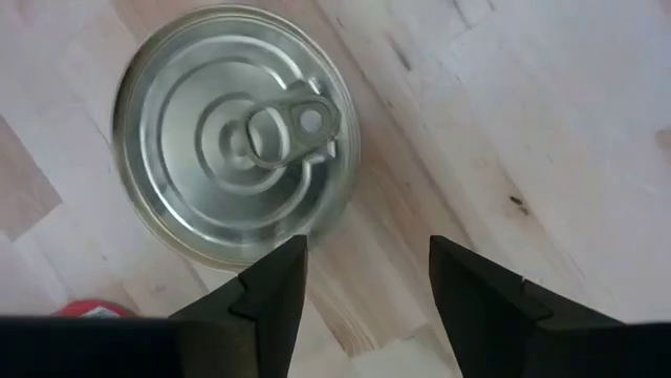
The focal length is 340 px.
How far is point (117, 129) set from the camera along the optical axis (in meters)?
0.167

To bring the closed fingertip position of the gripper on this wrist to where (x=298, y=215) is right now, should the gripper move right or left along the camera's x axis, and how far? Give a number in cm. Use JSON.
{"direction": "left", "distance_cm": 2.8}

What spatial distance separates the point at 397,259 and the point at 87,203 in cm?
16.2

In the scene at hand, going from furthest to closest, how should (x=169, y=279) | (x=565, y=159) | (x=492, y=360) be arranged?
1. (x=169, y=279)
2. (x=565, y=159)
3. (x=492, y=360)

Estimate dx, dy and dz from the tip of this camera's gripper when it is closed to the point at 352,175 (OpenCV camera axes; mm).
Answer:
(-3, -25, 40)

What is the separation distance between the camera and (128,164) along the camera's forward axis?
0.555 ft

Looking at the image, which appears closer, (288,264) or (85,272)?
(288,264)

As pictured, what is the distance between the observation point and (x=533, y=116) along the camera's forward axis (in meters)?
0.132

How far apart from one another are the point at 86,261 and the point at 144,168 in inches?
2.65

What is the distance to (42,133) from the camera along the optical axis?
176 millimetres

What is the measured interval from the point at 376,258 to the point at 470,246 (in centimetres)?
4.1

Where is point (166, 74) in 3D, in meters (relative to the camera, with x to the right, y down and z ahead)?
(-0.079, -0.054, 0.157)

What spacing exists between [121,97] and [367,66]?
0.390 feet

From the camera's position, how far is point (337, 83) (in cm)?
14.4

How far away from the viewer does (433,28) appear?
0.437 feet

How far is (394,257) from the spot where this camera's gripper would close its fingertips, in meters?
0.048

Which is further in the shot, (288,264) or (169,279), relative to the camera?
(169,279)

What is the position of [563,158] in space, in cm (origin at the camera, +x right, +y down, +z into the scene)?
(8.9, -1.3, 13.3)

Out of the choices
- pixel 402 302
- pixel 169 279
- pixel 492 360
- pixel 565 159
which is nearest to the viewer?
pixel 492 360

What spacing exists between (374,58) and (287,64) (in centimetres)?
3.7

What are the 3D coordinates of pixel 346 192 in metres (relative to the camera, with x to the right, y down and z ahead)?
(0.004, 0.001, 0.151)

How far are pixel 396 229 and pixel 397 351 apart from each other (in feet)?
0.197

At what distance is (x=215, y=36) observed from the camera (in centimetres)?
15.0

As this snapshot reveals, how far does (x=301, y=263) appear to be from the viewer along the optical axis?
0.093 metres

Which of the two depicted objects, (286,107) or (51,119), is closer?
(286,107)

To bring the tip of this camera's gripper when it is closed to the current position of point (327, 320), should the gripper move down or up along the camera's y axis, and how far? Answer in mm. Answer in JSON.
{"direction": "down", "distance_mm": 44}

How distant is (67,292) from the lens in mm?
192
